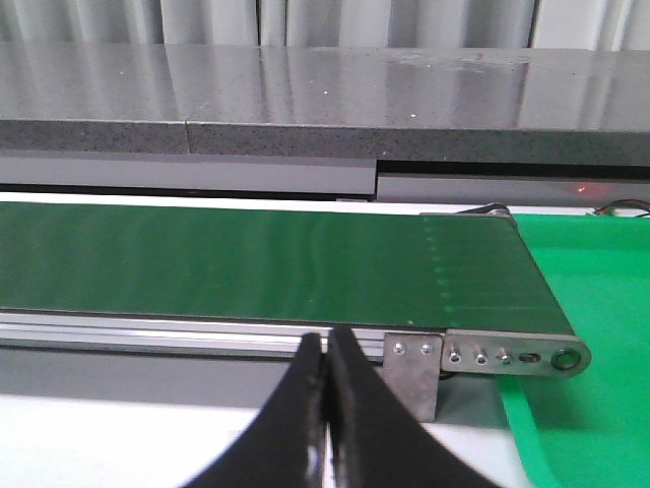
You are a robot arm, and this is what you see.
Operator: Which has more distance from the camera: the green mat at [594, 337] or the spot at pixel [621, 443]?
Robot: the green mat at [594, 337]
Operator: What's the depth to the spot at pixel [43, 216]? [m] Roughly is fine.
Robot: 0.42 m
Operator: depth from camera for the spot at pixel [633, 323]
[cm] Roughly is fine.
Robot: 39 cm
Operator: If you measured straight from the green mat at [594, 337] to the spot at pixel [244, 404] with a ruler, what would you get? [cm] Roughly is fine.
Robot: 26 cm
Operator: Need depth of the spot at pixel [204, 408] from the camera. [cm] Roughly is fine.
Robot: 33 cm
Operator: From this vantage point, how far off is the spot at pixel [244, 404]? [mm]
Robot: 329 mm
